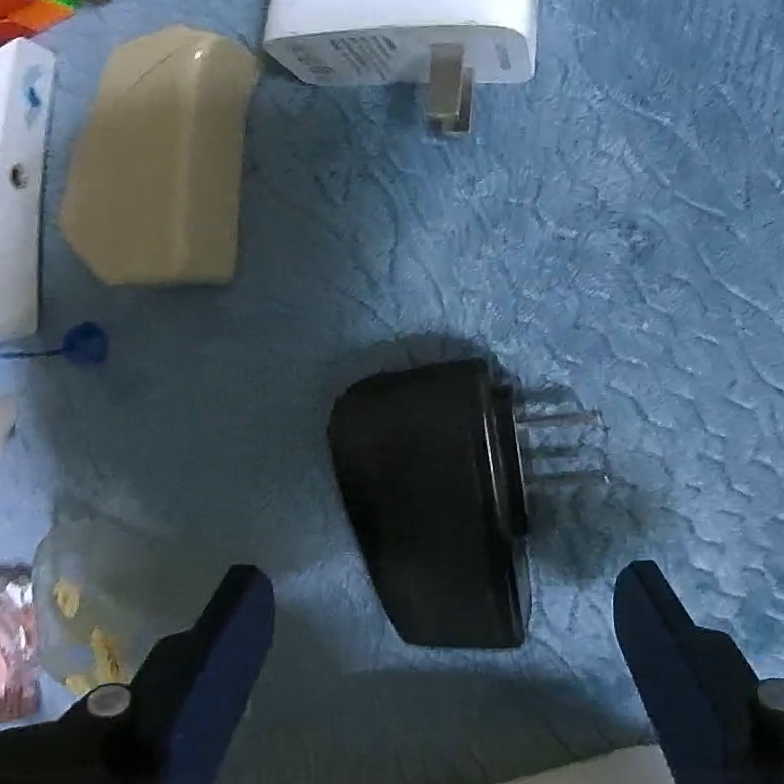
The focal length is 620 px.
Query: If the beige block at <166, 164> were pushed to the left in the image, would it end up nearer the photo's centre? Return JSON.
Result: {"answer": "no"}
Query: In a NumPy image array indexed as img[row, col] with row 0 at the top, is the row index of the black plug adapter at <438, 496> larger than that of the beige block at <166, 164>? Return JSON.
Result: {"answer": "yes"}
Query: Cropping steadily from the right border, which object starts losing pixels first: the black plug adapter at <438, 496> or the beige block at <166, 164>? Return JSON.
Result: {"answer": "the black plug adapter"}
